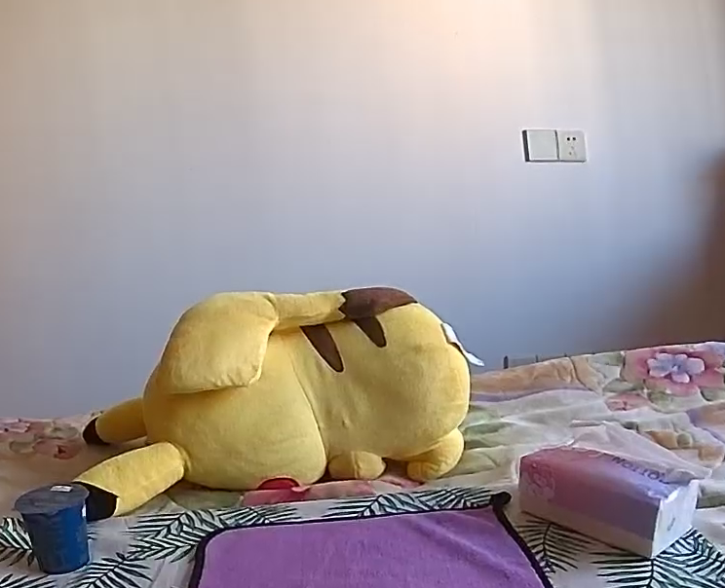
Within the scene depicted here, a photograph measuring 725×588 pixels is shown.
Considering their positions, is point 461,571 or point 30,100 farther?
point 30,100

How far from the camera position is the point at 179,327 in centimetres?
77.9

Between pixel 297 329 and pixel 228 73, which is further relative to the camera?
pixel 228 73

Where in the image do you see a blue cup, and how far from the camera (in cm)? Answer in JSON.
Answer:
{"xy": [57, 527], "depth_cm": 54.6}

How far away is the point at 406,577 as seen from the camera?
0.527 metres

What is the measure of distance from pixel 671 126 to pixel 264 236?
113.2 centimetres

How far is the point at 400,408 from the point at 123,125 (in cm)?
123.4

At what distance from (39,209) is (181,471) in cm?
121.8

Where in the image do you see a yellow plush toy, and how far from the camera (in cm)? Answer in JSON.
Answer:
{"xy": [304, 391], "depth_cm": 79.2}

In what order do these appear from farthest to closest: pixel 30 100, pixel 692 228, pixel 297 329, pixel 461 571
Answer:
pixel 692 228 > pixel 30 100 > pixel 297 329 > pixel 461 571

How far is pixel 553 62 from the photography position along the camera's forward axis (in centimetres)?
178.6

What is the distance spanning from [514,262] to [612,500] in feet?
4.269

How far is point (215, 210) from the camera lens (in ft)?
5.759

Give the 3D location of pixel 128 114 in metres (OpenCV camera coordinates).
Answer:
(-0.557, -0.464, 1.703)

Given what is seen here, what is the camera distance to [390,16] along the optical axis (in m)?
1.740

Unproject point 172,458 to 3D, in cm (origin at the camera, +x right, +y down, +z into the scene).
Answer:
(-20.0, 17.2, 73.7)

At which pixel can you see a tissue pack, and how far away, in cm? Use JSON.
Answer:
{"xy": [607, 498], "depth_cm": 57.2}

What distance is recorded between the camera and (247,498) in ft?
2.405

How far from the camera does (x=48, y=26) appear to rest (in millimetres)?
1651

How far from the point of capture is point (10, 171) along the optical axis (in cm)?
168.4
